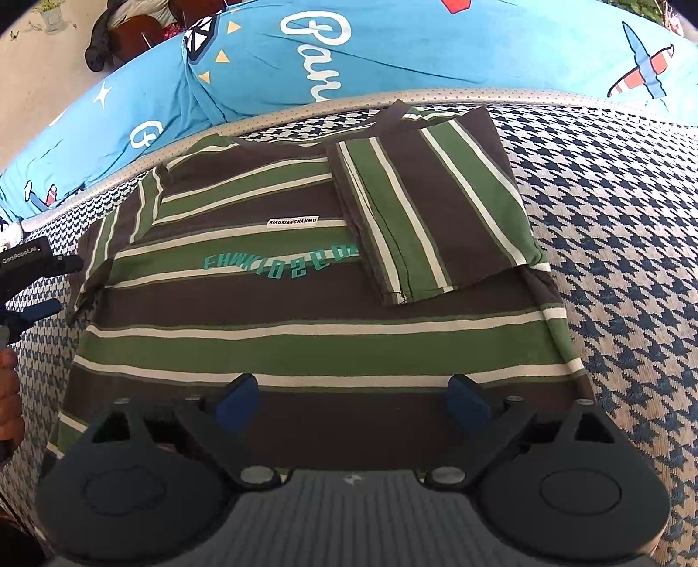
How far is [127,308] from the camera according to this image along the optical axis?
0.755 ft

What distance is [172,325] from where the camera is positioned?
0.211 metres

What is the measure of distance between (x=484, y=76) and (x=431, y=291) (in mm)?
325

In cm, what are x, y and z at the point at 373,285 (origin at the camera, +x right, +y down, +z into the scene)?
(1.3, -1.1, 19.4)

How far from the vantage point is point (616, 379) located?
0.438ft

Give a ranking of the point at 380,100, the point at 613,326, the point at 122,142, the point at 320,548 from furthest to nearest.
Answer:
the point at 122,142
the point at 380,100
the point at 613,326
the point at 320,548

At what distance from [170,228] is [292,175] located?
0.128 meters

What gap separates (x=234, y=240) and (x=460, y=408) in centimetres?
20.2

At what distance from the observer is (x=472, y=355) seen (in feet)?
0.523

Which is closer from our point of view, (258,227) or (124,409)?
(124,409)

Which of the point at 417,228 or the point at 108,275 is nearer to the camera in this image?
the point at 417,228

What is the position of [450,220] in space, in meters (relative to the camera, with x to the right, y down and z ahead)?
(0.066, -0.055, 0.206)

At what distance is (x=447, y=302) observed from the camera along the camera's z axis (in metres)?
0.179

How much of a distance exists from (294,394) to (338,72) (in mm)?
372

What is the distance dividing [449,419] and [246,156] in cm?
29.0

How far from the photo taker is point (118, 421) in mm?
69

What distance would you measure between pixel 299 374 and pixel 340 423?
0.037 meters

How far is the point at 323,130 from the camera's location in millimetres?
311

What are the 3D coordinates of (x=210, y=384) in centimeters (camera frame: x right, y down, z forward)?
(-8.5, 4.9, 17.9)

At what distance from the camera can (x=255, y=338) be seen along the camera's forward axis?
0.192 m

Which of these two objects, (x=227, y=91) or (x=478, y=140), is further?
(x=227, y=91)

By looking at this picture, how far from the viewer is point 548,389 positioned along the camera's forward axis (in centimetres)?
13.7

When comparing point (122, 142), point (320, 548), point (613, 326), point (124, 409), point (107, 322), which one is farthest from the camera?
point (122, 142)
